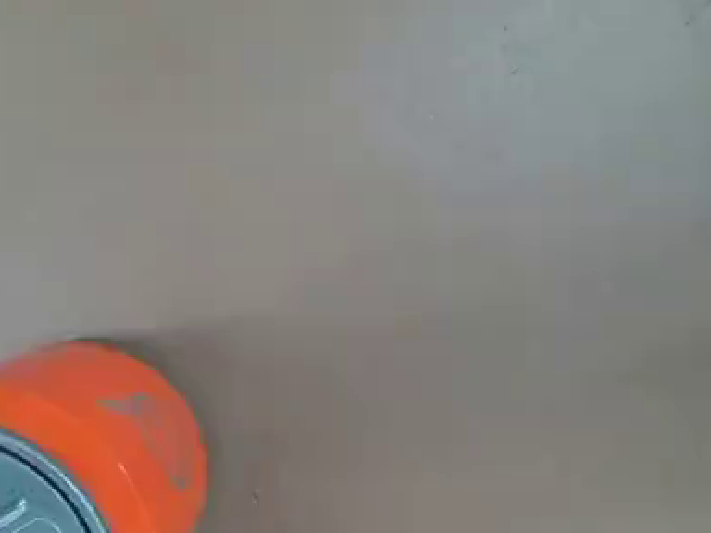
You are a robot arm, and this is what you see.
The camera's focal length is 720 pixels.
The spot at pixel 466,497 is 0 centimeters above the table.
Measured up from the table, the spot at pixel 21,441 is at 20 centimeters.
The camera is 50 centimeters above the table.
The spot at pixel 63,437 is 18 centimeters above the table.
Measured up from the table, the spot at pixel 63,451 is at 19 centimeters.
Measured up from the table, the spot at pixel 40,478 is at 20 centimeters.
